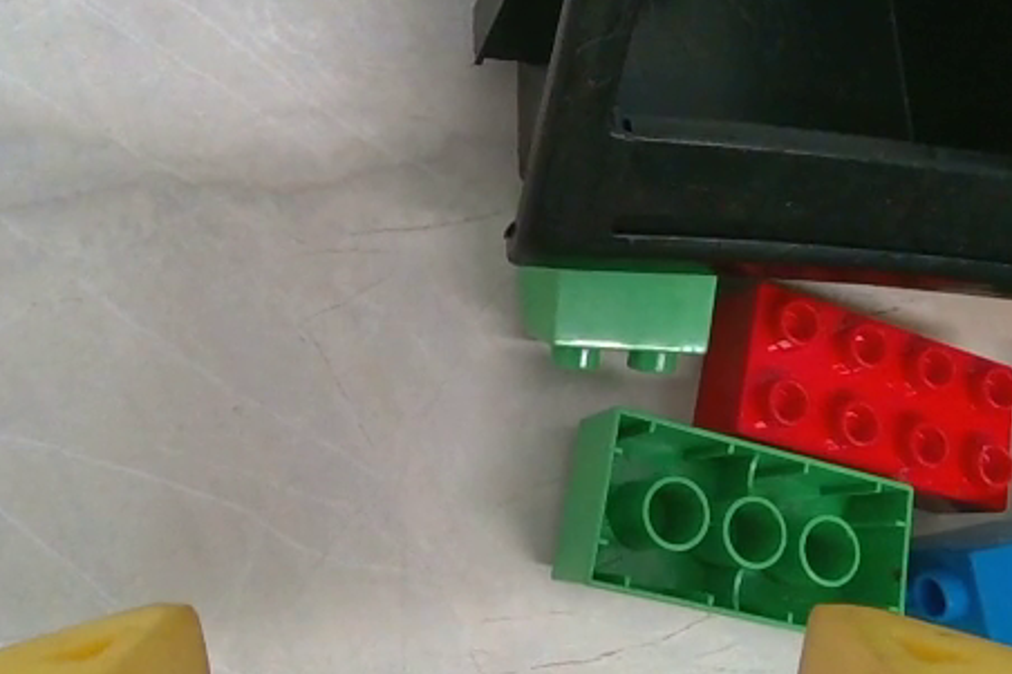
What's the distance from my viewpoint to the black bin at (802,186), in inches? Its depth is about 6.0 in.
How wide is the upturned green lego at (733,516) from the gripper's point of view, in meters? Roughly 0.031 m.
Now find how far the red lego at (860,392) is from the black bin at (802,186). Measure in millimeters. Estimated: 49 mm.
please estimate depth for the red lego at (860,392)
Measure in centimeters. The red lego at (860,392) sits about 17.6 cm away.
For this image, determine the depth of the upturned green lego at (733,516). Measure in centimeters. Close to 16.6 cm.
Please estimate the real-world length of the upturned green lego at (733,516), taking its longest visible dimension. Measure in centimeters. About 6.6 cm.
